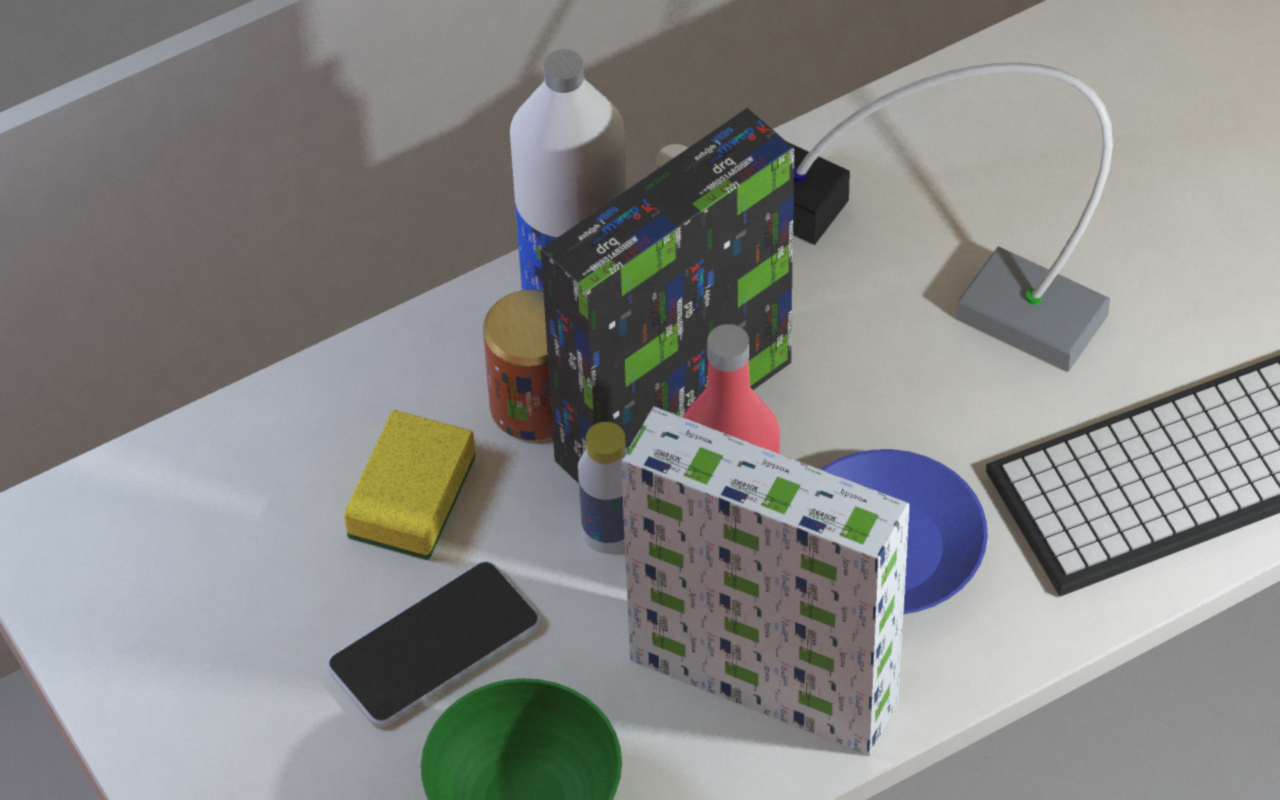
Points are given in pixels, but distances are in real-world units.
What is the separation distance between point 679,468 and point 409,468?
0.357 m

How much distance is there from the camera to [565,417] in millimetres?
3199

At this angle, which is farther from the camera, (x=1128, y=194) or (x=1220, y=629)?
(x=1220, y=629)

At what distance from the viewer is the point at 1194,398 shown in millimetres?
3272

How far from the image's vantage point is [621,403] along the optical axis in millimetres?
3169

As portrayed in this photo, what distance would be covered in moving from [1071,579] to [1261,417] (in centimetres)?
22.0

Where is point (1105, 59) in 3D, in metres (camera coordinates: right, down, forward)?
(0.396, -0.289, 3.504)

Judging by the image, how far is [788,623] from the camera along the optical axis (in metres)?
3.010

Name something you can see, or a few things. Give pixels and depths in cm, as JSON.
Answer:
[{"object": "phone", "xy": [433, 643], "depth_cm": 316.2}, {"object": "bottle", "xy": [602, 488], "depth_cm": 314.6}]

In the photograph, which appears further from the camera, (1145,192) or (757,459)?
(1145,192)

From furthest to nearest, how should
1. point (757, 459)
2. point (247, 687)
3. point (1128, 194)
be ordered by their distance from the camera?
point (1128, 194)
point (247, 687)
point (757, 459)

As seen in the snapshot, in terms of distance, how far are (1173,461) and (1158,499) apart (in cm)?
3.9

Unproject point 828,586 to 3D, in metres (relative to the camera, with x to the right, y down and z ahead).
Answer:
(0.135, 0.133, 2.946)

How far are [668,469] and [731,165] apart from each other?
27.7 centimetres

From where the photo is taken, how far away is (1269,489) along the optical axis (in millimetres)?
3219

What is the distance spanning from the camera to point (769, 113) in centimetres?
389.2

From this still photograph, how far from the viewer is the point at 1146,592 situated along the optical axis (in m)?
3.185

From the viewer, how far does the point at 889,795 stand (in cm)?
379.9
